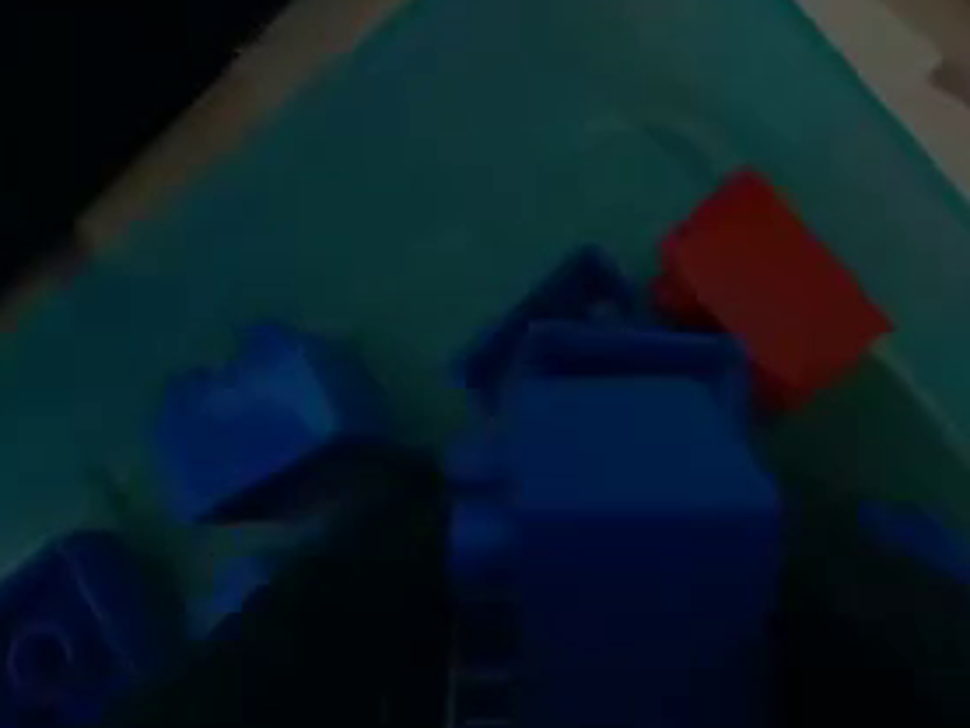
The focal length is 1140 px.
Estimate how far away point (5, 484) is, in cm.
22.0
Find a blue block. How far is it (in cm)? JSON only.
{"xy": [625, 519], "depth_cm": 7.8}
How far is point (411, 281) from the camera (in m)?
0.211
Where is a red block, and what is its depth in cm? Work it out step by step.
Pixel: (772, 288)
Edge pixels: (691, 216), (847, 372)
Apparent size = √((847 − 691)² + (372 − 216)²) = 221 px
True size ≈ 3.2 cm
Depth = focal length × true size ÷ apparent size = 1140 × 3.2 ÷ 221 = 16.5 cm
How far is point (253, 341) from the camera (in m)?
0.194
